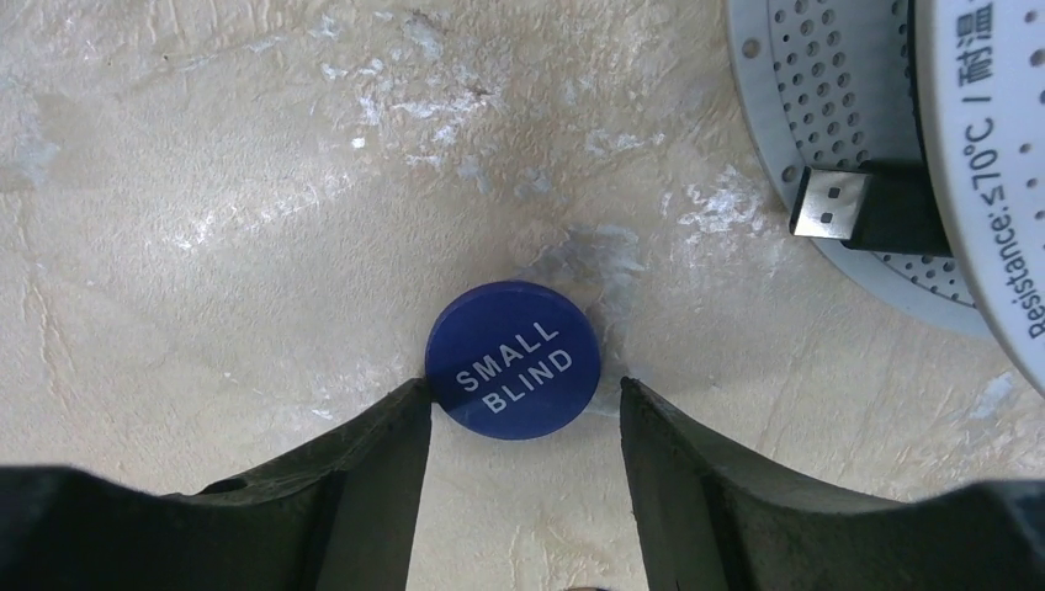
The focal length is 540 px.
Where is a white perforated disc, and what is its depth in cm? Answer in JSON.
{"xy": [821, 73], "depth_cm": 11.7}
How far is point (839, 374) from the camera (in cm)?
14.9
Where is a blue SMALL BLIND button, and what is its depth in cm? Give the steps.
Location: (513, 366)
Opposite edges: (425, 360), (599, 360)
Size in the image = 599 − 425 = 174 px
Real size ≈ 4.5 cm
Distance from the camera = focal length × real size / size in the image = 540 × 4.5 / 174 = 14.0 cm
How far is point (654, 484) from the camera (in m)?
0.108
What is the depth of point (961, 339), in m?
0.145
